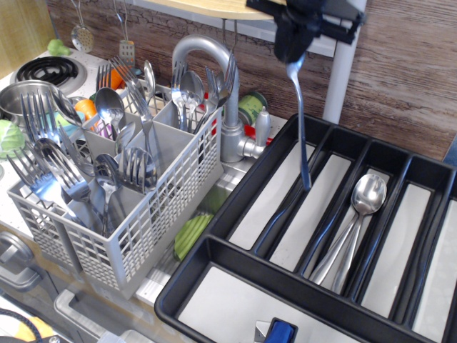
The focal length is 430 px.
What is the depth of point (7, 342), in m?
0.251
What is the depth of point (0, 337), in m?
0.253
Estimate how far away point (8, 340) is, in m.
0.252
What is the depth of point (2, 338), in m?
0.253
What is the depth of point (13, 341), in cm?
25.1
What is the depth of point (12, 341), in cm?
25.1
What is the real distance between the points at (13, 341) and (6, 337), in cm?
0.6
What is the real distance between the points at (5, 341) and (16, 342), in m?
0.007
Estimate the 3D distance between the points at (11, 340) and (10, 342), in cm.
0.1
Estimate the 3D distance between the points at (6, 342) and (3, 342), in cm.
0.1
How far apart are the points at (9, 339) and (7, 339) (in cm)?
0.1
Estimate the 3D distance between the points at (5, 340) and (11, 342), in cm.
0.4
